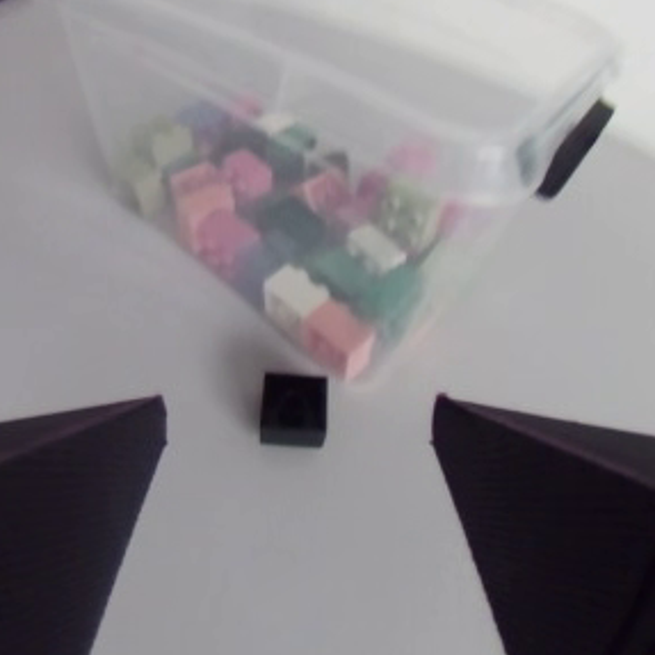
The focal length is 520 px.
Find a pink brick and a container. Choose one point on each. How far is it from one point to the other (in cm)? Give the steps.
Pink brick: pixel (338, 336), depth ≈ 26.3 cm
Container: pixel (338, 87), depth ≈ 14.2 cm
Offset in the image plane ≈ 8.5 cm
Depth offset = 26.3 - 14.2 = 12.1 cm
Distance = √(offset in the image plane² + depth offset²) = √(8.5² + 12.1²) = 14.8 cm
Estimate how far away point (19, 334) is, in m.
0.28
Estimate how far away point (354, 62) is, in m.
0.33
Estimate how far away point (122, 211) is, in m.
0.36
